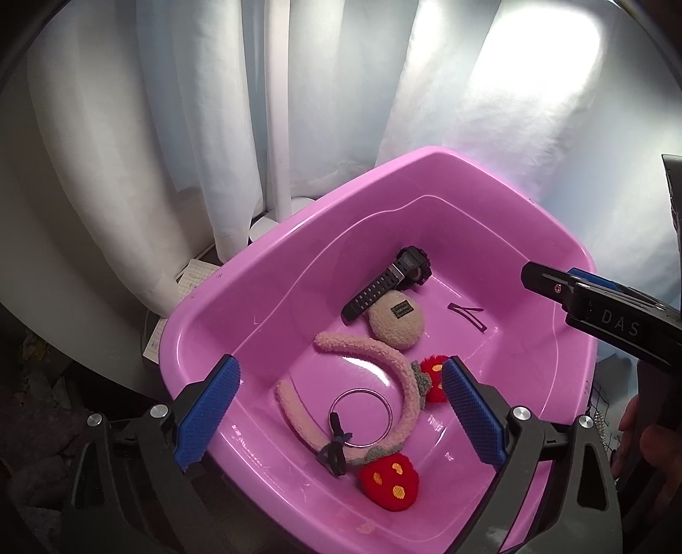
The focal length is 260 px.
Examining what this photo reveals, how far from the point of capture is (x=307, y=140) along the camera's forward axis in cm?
31.8

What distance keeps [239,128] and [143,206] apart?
151 mm

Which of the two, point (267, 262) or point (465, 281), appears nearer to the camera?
point (267, 262)

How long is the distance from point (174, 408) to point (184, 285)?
0.336 m

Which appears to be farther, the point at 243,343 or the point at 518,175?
the point at 518,175

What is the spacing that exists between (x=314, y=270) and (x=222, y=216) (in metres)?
0.162

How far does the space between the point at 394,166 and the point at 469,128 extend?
0.380 feet

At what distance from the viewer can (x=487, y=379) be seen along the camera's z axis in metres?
0.287

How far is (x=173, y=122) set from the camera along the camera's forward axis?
198 millimetres

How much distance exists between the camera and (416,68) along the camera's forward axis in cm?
21.8

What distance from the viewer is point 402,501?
17.7 cm

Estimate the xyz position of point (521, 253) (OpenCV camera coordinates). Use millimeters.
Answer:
(224, -39, 267)

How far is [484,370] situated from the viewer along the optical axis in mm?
305

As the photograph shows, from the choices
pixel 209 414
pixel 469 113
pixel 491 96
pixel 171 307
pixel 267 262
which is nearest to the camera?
pixel 209 414

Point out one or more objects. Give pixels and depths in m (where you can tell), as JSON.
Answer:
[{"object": "thin metal ring", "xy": [361, 416]}, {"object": "round beige fleece pouch", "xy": [397, 326], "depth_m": 0.295}, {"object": "pink fleece headband", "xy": [403, 367], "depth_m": 0.277}, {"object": "pink plastic basin", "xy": [205, 324], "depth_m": 0.141}, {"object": "dark knotted cord", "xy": [337, 448]}, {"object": "black wristwatch", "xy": [390, 281], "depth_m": 0.316}]

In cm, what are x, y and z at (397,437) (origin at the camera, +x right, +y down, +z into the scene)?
(5.9, 15.9, 23.5)

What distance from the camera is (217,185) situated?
0.835ft

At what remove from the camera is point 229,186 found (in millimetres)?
263
